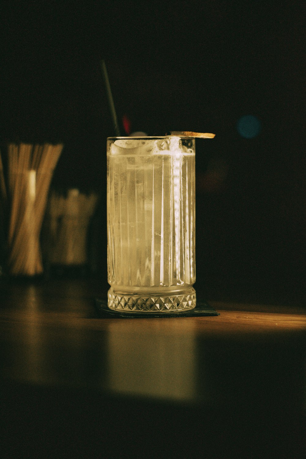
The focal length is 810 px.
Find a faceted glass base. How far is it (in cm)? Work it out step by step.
Location: (151, 302)
Edges: (108, 302), (194, 302)
Span in the image = 194 - 108 = 86 px
Actual span ≈ 7.4 cm
Depth = focal length · actual span / span in the image = 810 · 7.4 / 86 = 69.7 cm
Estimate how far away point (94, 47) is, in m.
0.96
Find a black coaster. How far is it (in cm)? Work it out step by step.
Location: (120, 315)
Edges: (98, 312), (219, 314)
Span in the image = √((219 - 98)² + (314 - 312)²) = 121 px
Actual span ≈ 10.5 cm
Depth = focal length · actual span / span in the image = 810 · 10.5 / 121 = 70.3 cm
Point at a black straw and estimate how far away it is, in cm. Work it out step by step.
Location: (110, 98)
Edges: (102, 60), (118, 136)
Span in the image = √((118 - 102)² + (136 - 60)²) = 78 px
Actual span ≈ 6.9 cm
Depth = focal length · actual span / span in the image = 810 · 6.9 / 78 = 71.7 cm
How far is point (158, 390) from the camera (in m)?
0.52
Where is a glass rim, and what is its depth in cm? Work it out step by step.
Location: (147, 136)
Edges: (107, 138), (193, 136)
Span in the image = √((193 - 107)² + (138 - 136)²) = 86 px
Actual span ≈ 7.4 cm
Depth = focal length · actual span / span in the image = 810 · 7.4 / 86 = 69.7 cm
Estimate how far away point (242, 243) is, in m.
0.91
